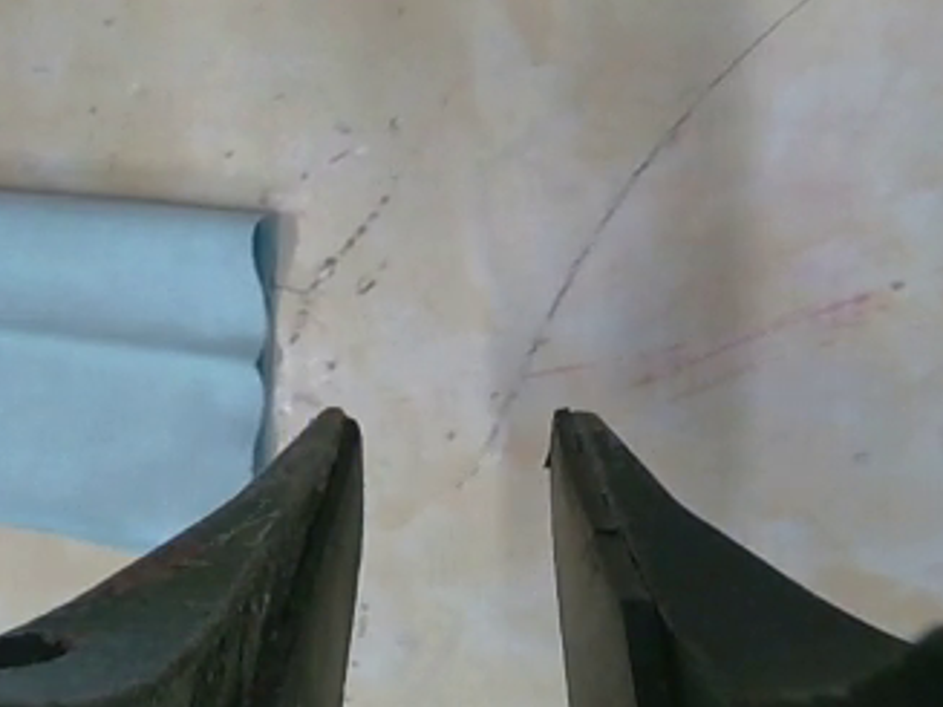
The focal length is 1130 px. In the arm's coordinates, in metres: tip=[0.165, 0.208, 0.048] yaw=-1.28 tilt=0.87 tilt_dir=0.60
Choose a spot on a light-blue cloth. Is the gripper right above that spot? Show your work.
Light-blue cloth: pixel (7, 356)
Spot straight below the gripper: (549, 385)
Offset right in the image ≈ -0.109 m
Offset up in the image ≈ -0.001 m
Image right, in the arm's axes = (cos(yaw), sin(yaw)) = (cos(-1.28), sin(-1.28)) = (0.287, -0.958)
Image up, in the arm's axes = (-sin(yaw), cos(yaw)) = (0.958, 0.287)
Move = offset right × image right + offset up × image up = -0.109 × (0.287, -0.958) + (-0.001) × (0.958, 0.287) = (-0.032, 0.104) m
Target = tip + move = (0.165, 0.208) + (-0.032, 0.104) = (0.133, 0.312) m
Distance to move = √((-0.032)² + 0.104²) = 0.109 m
Lined up (within 0.02 m)? 0.109 ≥ 0.02, so no
